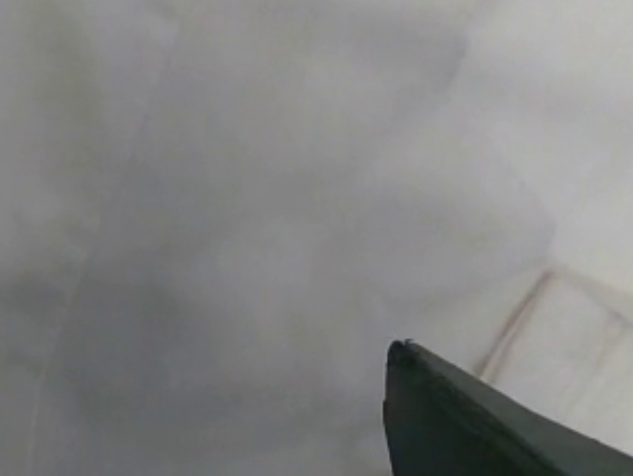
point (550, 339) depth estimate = 0.205 m.
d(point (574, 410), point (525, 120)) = 0.069 m.
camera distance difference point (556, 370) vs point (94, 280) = 0.056 m.
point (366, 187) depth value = 0.172 m.
